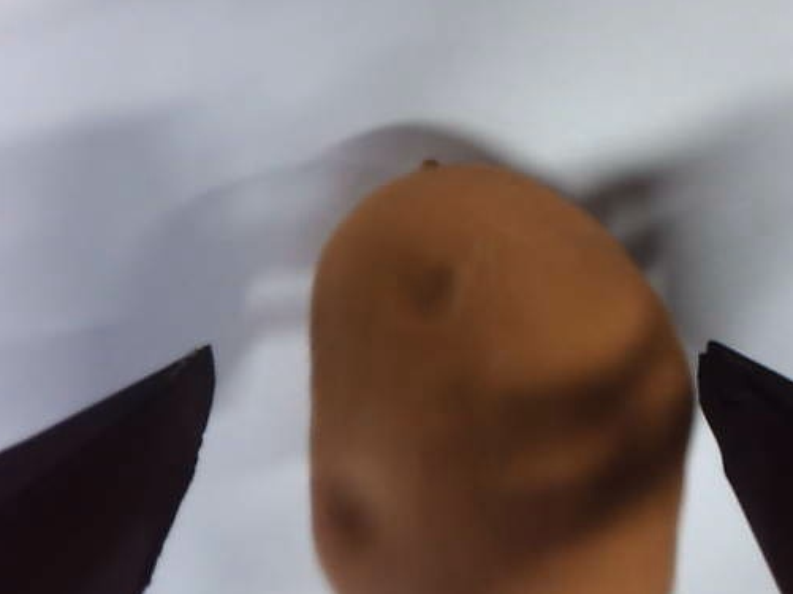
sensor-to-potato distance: 104 mm
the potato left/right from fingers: 5 mm to the right
